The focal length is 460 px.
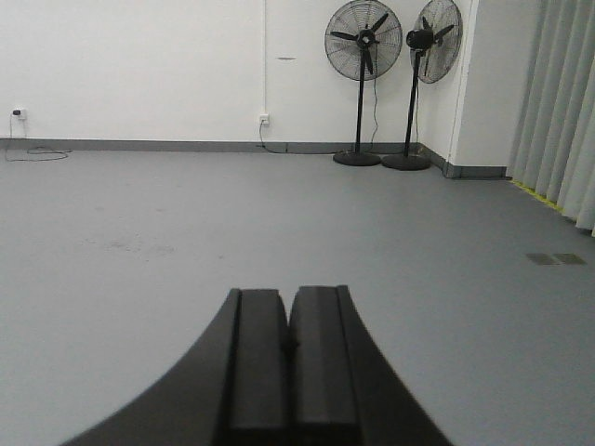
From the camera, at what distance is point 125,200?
280.7 cm

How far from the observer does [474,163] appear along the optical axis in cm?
323.2

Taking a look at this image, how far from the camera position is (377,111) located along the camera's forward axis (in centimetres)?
378.5

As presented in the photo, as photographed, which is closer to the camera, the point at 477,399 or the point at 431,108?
the point at 477,399

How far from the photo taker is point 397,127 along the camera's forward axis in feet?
12.578

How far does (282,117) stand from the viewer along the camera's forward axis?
12.551 feet

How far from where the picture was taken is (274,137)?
3.886 meters

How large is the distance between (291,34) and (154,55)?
1.093m

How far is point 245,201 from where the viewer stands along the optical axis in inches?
110.67

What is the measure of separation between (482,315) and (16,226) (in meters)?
2.284

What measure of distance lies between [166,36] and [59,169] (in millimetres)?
1304

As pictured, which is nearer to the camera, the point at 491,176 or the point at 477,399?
the point at 477,399

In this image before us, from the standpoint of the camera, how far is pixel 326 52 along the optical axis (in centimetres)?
358.5

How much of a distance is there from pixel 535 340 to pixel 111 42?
347.4cm

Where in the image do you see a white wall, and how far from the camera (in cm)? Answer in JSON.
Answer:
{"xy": [140, 65], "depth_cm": 366.9}

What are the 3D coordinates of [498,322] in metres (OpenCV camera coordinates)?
(0.772, 0.432, 1.662)

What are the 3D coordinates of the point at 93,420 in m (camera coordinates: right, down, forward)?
(-0.502, 0.568, 1.206)

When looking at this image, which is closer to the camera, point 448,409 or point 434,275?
point 448,409
